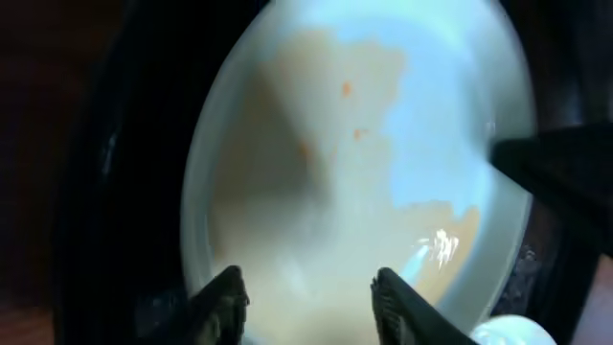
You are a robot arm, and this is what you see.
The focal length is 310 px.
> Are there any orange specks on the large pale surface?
Yes, a few.
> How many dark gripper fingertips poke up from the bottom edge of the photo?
There are two dark fingertips at the bottom edge.
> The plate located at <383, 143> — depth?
About 14.1 cm from the camera.
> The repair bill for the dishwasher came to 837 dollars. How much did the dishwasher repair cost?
The dishwasher repair cost 837 dollars.
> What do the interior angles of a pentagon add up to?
The interior angles of a pentagon add up to 540 degrees.
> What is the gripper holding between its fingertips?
Nothing that can be seen.
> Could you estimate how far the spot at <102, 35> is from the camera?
It's roughly 8.6 cm from the lens.
